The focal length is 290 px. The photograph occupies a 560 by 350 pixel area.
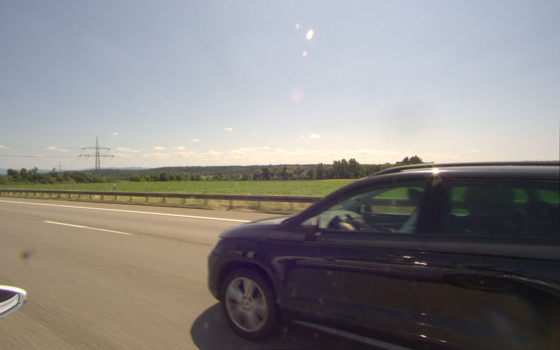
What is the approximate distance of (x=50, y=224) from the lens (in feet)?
34.1

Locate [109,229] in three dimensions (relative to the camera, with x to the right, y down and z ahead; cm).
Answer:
(-548, 152, 921)

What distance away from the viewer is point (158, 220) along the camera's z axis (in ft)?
36.9

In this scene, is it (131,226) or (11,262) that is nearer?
(11,262)

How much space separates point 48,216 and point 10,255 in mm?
8055

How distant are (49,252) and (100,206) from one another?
43.6 feet

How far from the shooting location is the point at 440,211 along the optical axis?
202 cm

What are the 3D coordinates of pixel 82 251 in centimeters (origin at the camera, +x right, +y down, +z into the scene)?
(-434, 150, 626)

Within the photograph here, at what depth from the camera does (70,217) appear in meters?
12.2

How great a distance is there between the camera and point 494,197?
6.41ft

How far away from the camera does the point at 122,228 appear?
9.40 meters

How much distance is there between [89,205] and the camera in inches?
725

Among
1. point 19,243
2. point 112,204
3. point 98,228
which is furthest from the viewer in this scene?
point 112,204

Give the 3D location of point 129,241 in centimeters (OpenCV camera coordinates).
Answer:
(-390, 151, 738)

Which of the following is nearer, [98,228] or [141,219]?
[98,228]

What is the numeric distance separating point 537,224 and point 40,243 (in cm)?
923

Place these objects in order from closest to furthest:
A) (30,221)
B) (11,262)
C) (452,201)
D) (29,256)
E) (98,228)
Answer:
(452,201) → (11,262) → (29,256) → (98,228) → (30,221)

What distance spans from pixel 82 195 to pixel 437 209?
30774 millimetres

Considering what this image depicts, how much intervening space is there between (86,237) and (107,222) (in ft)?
10.9

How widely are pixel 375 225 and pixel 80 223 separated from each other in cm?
1139

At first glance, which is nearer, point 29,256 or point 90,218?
point 29,256

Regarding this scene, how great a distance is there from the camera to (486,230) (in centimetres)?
307

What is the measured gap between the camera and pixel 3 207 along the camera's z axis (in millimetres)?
17152
